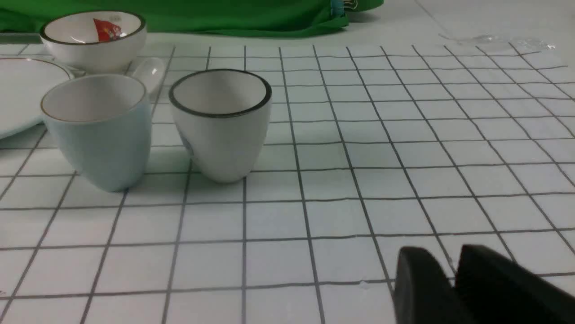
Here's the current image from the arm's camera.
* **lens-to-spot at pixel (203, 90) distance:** 33 cm.
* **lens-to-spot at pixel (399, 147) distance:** 39 cm.
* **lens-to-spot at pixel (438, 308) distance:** 8 cm.
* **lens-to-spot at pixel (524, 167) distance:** 37 cm.
